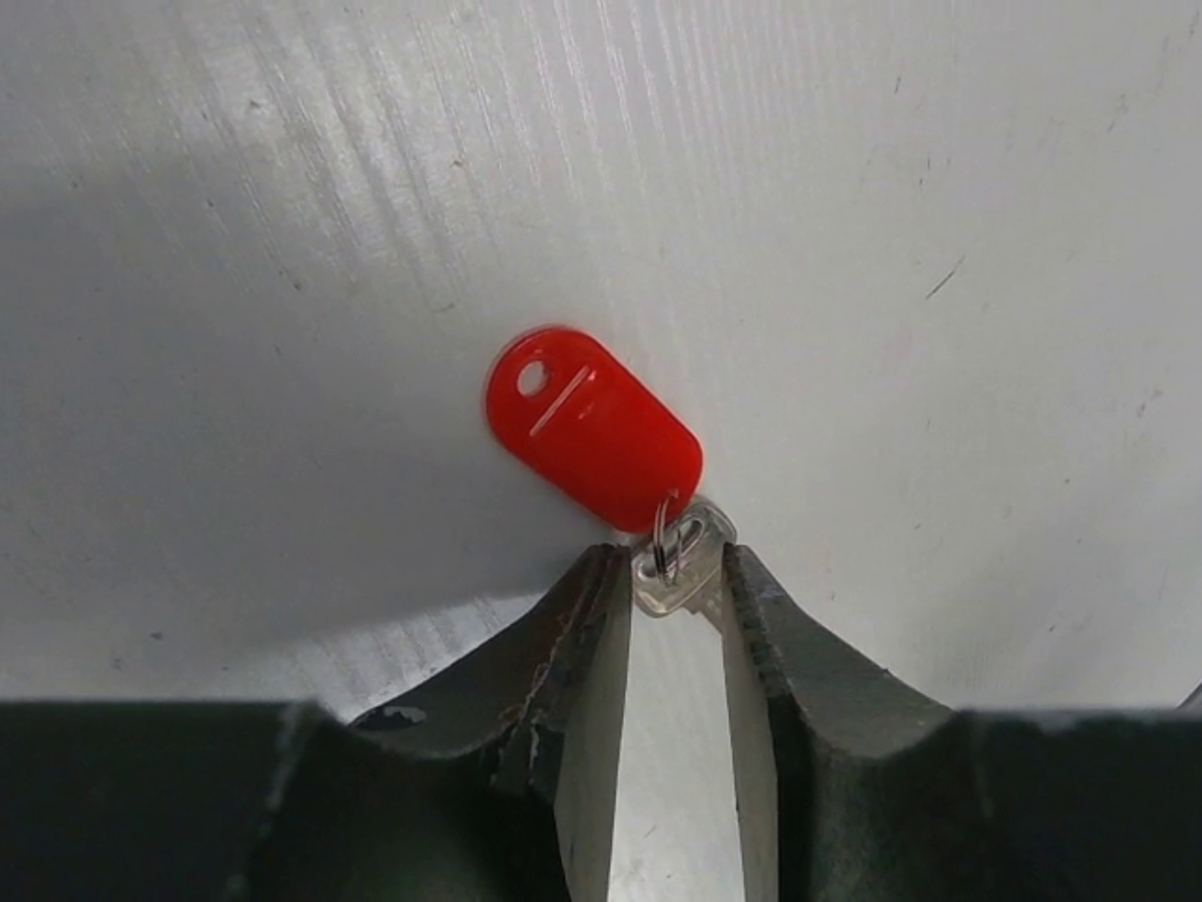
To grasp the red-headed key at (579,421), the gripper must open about 2.2 cm.
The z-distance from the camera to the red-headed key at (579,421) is 13.5 cm.
